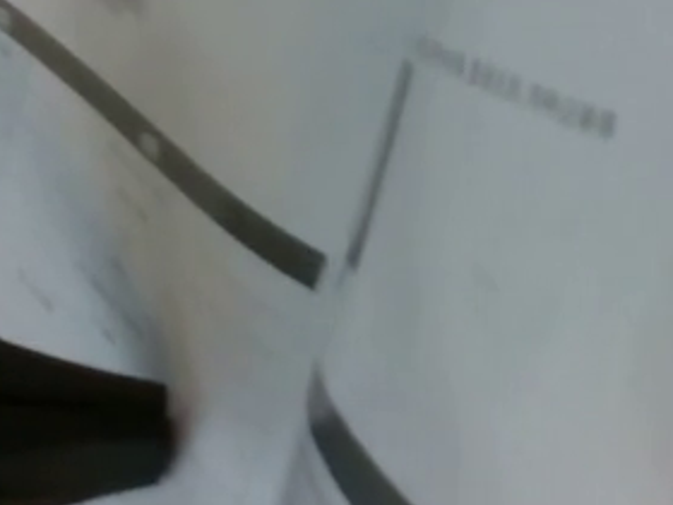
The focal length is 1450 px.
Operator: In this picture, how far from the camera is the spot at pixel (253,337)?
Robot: The depth is 29.7 cm.
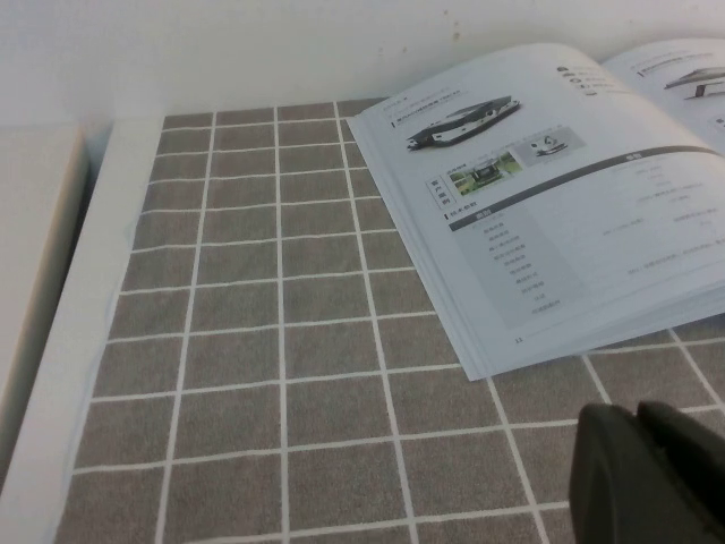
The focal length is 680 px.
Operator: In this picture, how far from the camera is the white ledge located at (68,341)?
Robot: The depth is 36.9 cm.
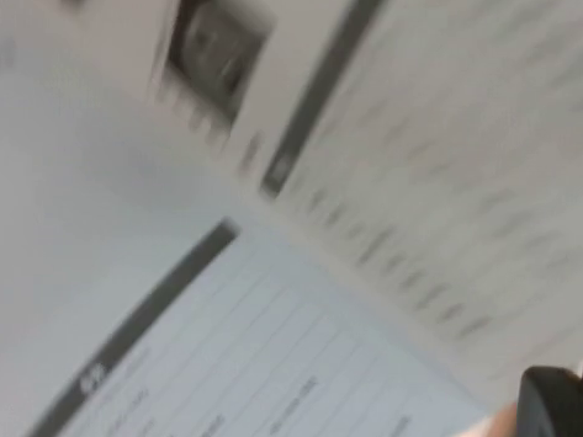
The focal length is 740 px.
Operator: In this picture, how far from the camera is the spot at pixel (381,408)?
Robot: The depth is 26.3 cm.
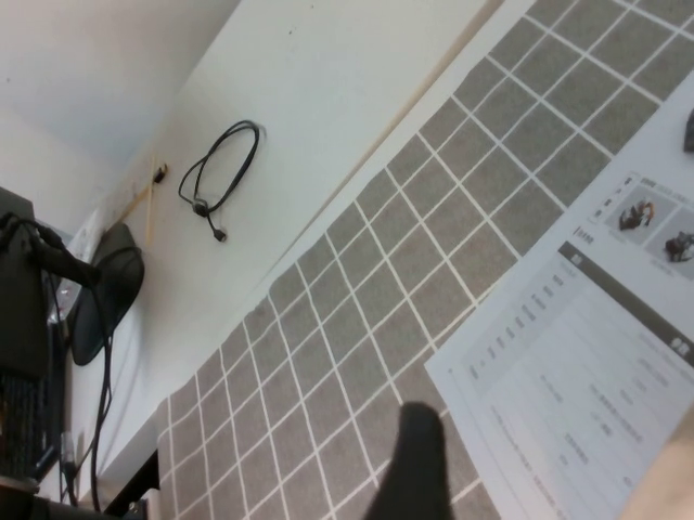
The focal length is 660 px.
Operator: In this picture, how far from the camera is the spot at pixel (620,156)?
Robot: The depth is 39.1 cm.
